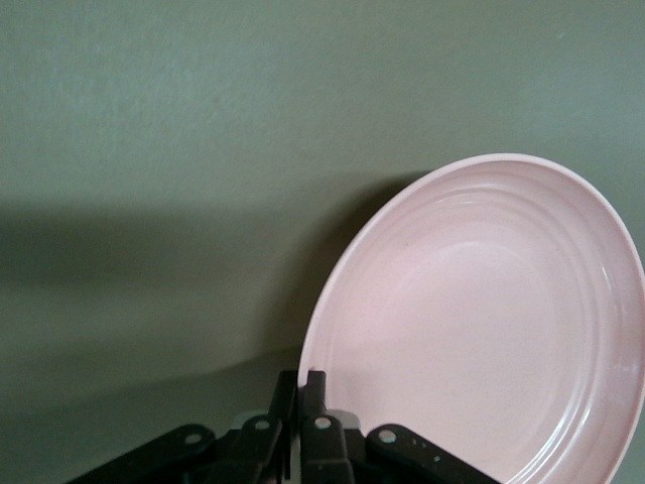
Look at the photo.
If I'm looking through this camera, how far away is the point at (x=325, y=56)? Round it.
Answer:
6 in from the camera.
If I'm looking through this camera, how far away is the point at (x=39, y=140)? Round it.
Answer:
5 in from the camera.
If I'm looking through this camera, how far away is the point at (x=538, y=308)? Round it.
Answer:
8 in from the camera.
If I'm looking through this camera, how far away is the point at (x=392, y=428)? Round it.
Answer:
4 in from the camera.
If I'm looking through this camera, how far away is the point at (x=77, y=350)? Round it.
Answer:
6 in from the camera.
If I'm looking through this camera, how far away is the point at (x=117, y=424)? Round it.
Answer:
6 in from the camera.
